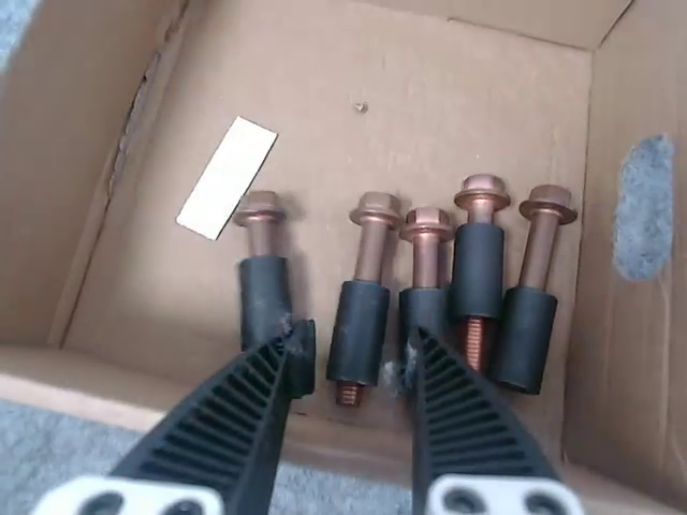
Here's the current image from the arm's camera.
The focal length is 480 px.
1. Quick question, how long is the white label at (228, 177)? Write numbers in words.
five centimetres
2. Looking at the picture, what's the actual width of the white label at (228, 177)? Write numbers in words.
two centimetres
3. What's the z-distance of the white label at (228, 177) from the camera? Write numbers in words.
nineteen centimetres
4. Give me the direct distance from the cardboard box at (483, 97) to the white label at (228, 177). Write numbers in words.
eleven centimetres
